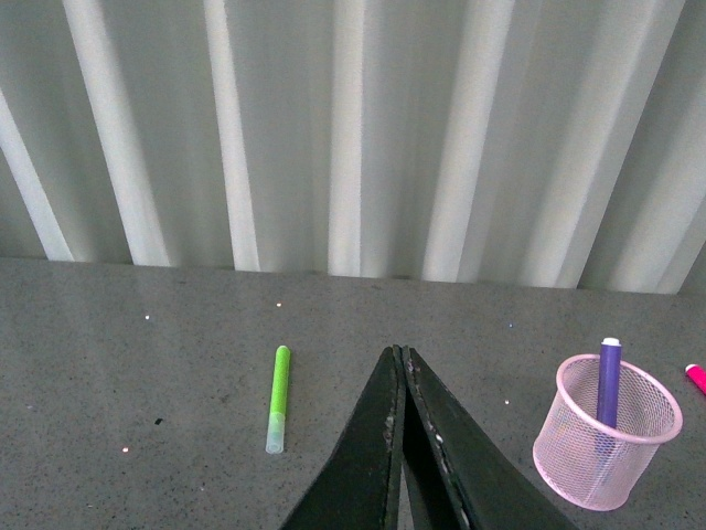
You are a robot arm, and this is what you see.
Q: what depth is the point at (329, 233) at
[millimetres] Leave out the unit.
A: 646
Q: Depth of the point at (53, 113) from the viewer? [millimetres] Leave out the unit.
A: 569
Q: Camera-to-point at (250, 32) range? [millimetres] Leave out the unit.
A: 495
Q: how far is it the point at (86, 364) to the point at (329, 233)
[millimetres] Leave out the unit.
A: 346
